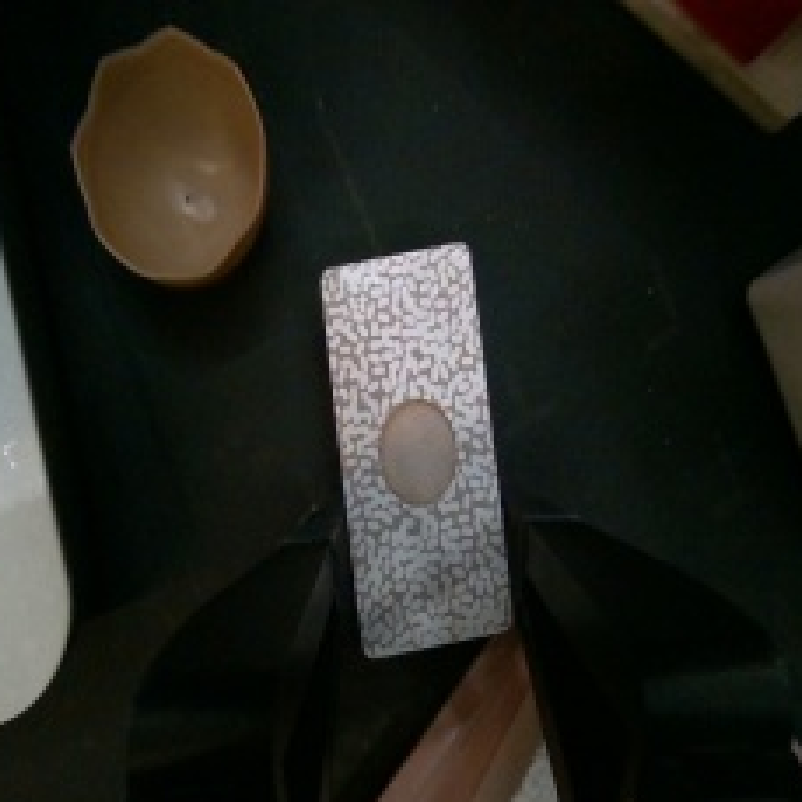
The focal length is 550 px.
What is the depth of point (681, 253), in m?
0.157
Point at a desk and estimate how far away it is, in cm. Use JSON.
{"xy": [614, 320], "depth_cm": 15.6}
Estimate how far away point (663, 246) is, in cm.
15.7
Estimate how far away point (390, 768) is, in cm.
14.8
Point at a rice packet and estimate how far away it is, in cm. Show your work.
Pixel: (415, 453)
Opposite edges: (342, 459), (492, 441)
Size in pixels = √((492 - 342)² + (459 - 441)²) = 151 px
Actual size ≈ 3.4 cm
Depth = focal length · actual size / size in pixels = 550 · 3.4 / 151 = 12.4 cm
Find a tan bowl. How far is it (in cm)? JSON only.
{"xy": [169, 159], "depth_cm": 13.8}
